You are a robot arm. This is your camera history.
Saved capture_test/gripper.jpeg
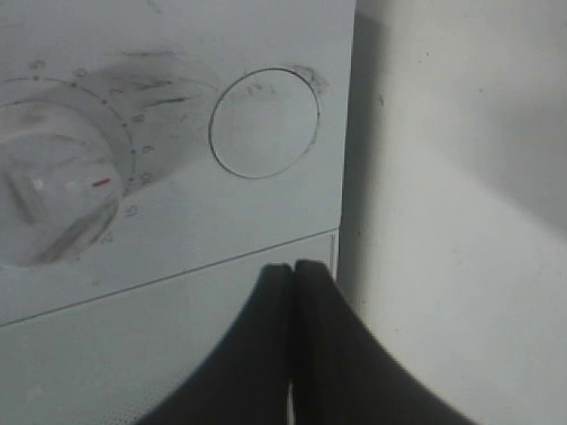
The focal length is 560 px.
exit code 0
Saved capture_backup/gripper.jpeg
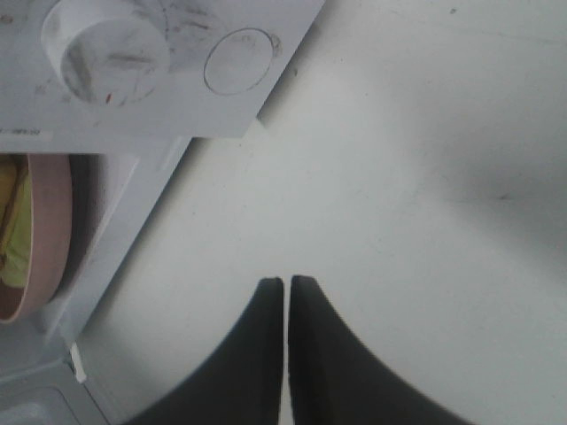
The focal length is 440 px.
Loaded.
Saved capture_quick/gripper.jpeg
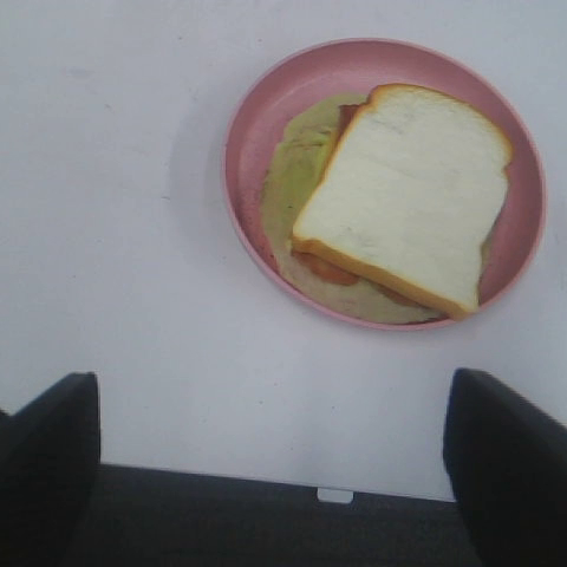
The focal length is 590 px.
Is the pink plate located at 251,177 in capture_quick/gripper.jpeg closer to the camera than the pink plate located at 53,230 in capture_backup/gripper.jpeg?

No.

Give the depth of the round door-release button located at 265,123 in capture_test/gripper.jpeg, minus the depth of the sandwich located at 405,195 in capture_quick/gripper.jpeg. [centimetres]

-17.8

